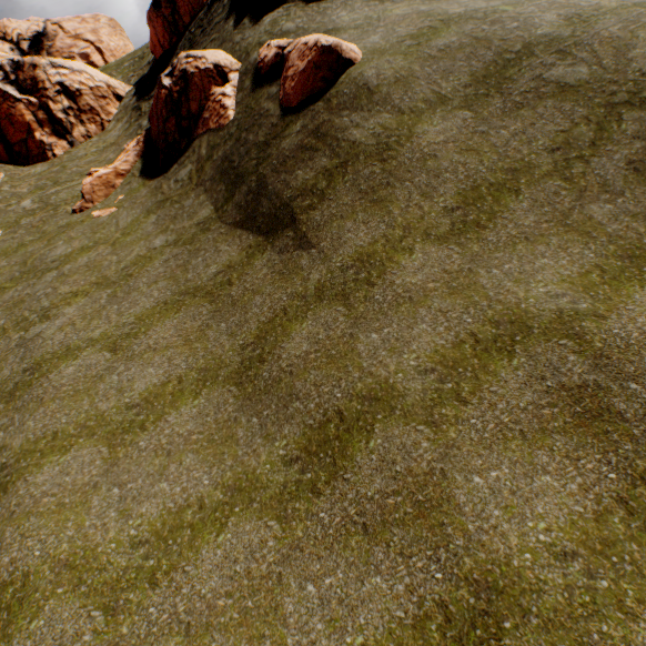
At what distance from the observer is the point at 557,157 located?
883 cm

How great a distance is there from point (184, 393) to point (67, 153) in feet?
80.8

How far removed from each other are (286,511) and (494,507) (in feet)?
10.9

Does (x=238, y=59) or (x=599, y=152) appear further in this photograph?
(x=238, y=59)

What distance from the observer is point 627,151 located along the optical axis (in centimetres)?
826

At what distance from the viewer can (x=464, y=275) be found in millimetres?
7742

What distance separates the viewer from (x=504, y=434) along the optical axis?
19.0 feet

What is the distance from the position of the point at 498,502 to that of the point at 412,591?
5.82 feet

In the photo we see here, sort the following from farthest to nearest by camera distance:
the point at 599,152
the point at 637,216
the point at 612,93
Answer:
the point at 612,93 > the point at 599,152 > the point at 637,216

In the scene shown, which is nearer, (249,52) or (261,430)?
(261,430)

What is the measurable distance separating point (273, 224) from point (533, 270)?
6.97 m

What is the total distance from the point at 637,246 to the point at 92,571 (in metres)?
11.9

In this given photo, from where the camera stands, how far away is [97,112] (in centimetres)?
2576

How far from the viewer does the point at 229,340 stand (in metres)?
9.05

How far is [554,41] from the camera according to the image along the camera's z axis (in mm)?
10459

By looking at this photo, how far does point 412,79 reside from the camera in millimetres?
11082

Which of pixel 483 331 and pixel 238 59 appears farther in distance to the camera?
pixel 238 59

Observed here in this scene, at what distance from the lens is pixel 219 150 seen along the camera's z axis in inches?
562

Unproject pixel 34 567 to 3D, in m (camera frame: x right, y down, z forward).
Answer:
(-4.97, 4.24, 6.11)

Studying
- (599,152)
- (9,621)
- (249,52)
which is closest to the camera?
(9,621)

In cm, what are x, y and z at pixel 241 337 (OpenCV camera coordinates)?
(-203, 39, 892)

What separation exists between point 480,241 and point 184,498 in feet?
27.2

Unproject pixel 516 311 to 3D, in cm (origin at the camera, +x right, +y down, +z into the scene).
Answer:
(380, -22, 688)
